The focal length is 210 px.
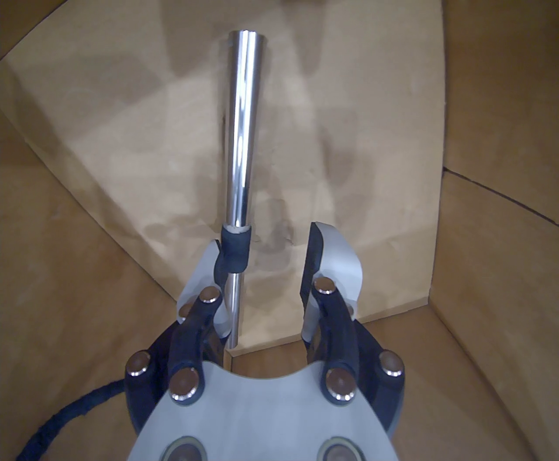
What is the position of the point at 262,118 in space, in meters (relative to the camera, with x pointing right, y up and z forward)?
(-0.005, 0.062, 0.112)

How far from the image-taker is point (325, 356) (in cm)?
6.5

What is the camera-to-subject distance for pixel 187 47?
9.1 cm

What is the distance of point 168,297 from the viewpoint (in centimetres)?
18.2

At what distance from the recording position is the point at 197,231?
0.487 feet

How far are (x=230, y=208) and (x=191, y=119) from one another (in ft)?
0.172

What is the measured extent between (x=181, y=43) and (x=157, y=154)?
57 mm

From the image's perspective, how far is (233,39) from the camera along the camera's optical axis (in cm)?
8.5

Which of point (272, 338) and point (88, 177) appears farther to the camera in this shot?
point (272, 338)

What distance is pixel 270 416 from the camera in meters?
0.057

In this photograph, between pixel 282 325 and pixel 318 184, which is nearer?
pixel 318 184

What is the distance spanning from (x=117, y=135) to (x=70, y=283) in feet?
0.283

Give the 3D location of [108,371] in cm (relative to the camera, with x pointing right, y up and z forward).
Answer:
(-9.4, -7.9, 12.0)

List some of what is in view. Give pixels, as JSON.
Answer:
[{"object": "black band", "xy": [236, 250]}]

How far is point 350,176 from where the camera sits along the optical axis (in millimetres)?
134

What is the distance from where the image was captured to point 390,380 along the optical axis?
6.4cm

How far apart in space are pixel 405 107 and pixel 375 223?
7.9cm

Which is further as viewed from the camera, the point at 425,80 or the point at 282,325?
the point at 282,325
